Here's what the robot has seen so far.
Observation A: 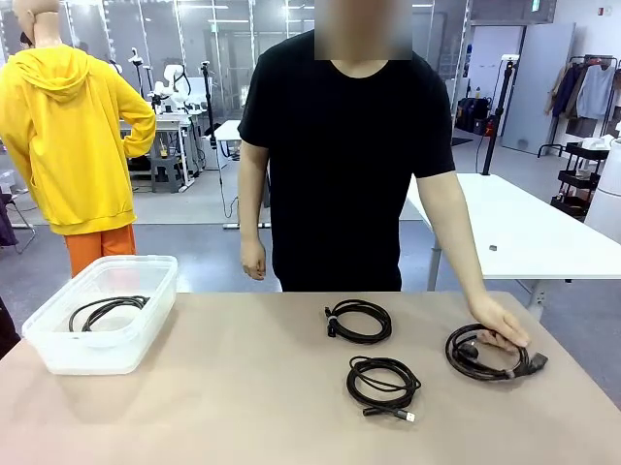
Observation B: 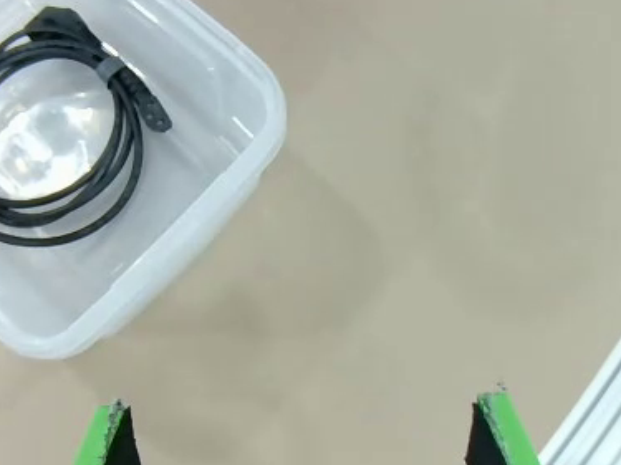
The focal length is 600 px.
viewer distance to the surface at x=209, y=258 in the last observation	42 cm
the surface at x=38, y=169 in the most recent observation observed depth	42 cm
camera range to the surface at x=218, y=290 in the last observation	41 cm
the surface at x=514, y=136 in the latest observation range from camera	45 cm
